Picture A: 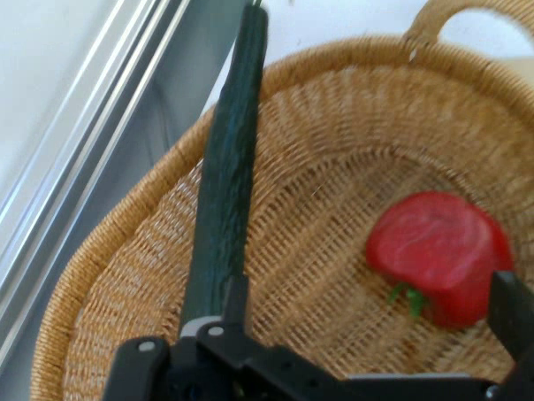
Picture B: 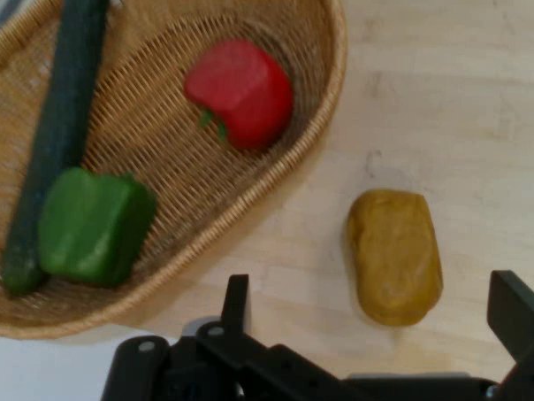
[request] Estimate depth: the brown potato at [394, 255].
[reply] roughly 33.4 cm
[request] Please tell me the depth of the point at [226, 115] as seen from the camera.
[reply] roughly 37.4 cm
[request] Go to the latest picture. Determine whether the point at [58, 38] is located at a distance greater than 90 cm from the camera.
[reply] nope
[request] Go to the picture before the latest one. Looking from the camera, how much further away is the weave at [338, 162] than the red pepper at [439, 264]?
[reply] roughly 11.0 cm
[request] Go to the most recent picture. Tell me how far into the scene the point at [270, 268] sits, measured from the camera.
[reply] roughly 39.9 cm
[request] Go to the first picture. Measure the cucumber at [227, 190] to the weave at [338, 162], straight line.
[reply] roughly 10.1 cm
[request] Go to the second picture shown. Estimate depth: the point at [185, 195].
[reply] roughly 43.0 cm
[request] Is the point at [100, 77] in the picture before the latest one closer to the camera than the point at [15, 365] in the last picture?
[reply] nope
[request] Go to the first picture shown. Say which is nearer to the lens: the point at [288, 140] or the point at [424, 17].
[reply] the point at [424, 17]
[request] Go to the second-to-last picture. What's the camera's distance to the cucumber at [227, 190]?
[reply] roughly 34.2 cm
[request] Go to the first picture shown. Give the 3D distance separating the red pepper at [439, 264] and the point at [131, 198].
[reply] roughly 20.3 cm
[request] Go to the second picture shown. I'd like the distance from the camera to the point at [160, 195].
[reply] roughly 43.4 cm
